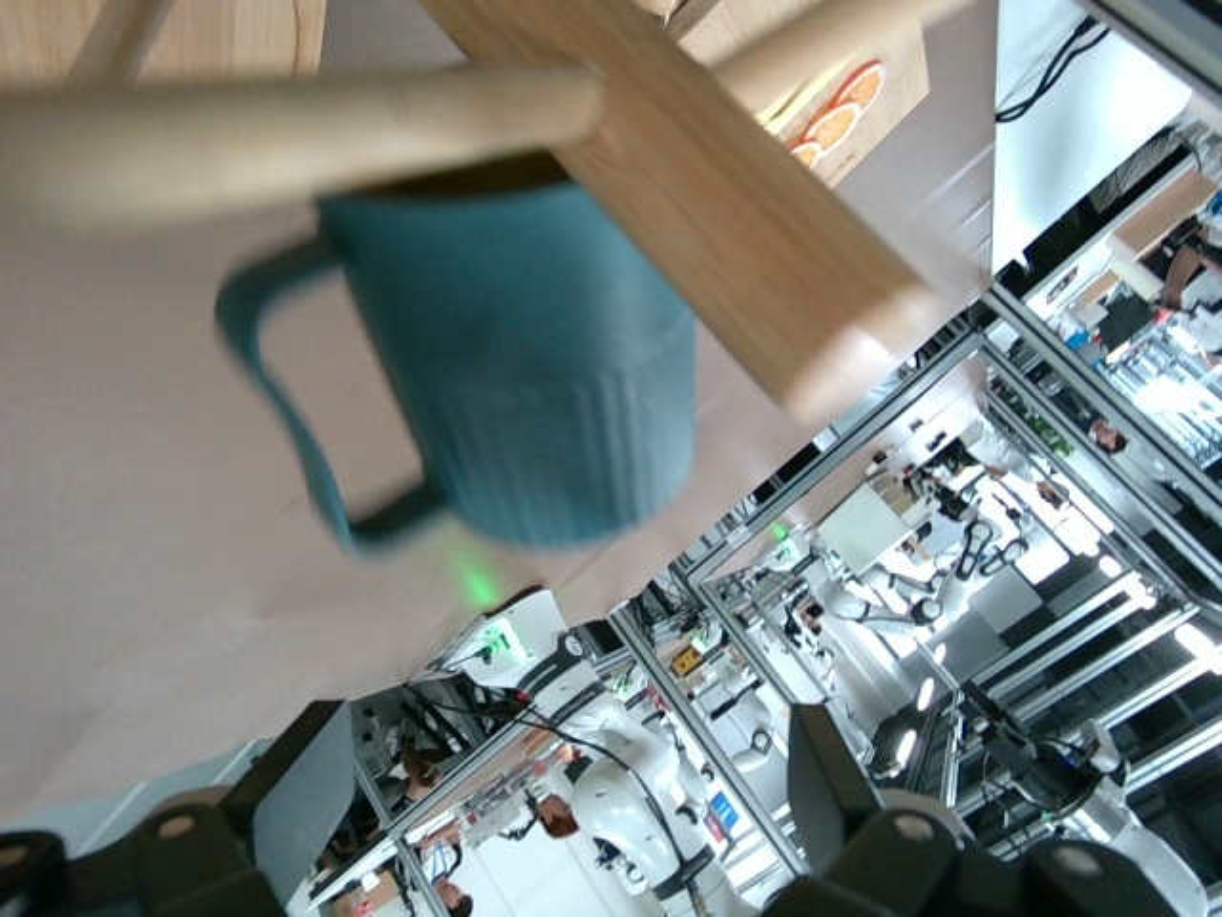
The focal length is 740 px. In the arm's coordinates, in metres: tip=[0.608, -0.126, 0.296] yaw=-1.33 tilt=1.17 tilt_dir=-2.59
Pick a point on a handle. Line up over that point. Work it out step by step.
Handle: pixel (260, 285)
Where the gripper would land: (420, 522)
Offset right in the image: about 0.001 m
Offset up in the image: about 0.055 m
Image right, in the arm's axes = (cos(yaw), sin(yaw)) = (cos(-1.33), sin(-1.33)) = (0.238, -0.971)
Image up, in the arm's axes = (-sin(yaw), cos(yaw)) = (0.971, 0.238)
Move = offset right * image right + offset up * image up = 0.001 * (0.238, -0.971) + 0.055 * (0.971, 0.238) = (0.054, 0.012) m
Goal = tip + move = (0.608, -0.126) + (0.054, 0.012) = (0.662, -0.114) m
Distance to move = sqrt(0.054^2 + 0.012^2) = 0.055 m
Lined up to begin with (within 0.02 m)? 0.055 >= 0.02, so no
